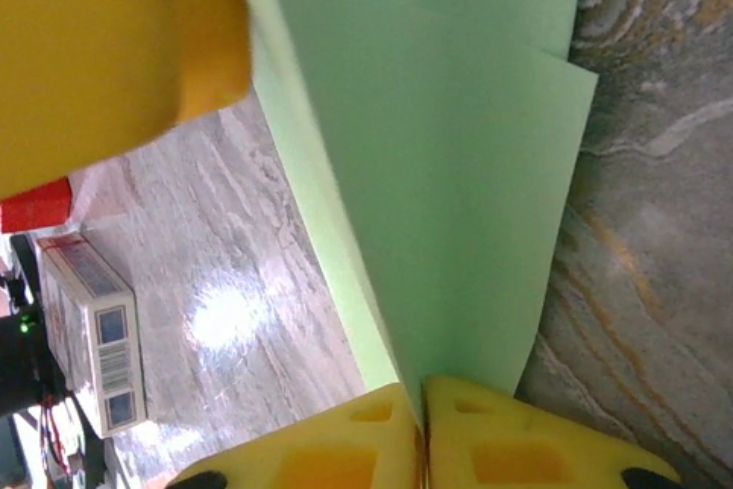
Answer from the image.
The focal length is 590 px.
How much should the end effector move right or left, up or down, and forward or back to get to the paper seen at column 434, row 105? Right: 0.1 centimetres, up: 4.9 centimetres, forward: 0.3 centimetres
